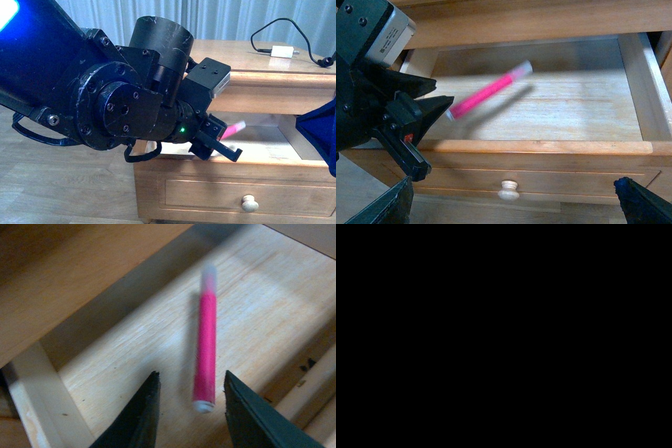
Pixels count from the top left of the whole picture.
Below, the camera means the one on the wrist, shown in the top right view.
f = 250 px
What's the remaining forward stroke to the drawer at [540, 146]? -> 11.4 cm
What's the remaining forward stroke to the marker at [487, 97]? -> 24.4 cm
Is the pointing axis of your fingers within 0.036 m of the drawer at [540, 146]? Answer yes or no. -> no
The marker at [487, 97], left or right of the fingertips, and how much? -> 1.3 cm to the left
